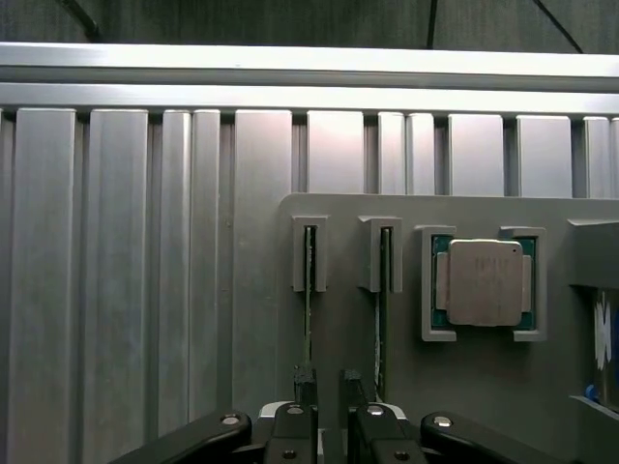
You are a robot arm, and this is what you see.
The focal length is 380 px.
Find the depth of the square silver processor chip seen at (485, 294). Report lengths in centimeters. Approx. 18.9 centimeters
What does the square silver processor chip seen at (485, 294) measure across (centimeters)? Approx. 3.8 centimeters
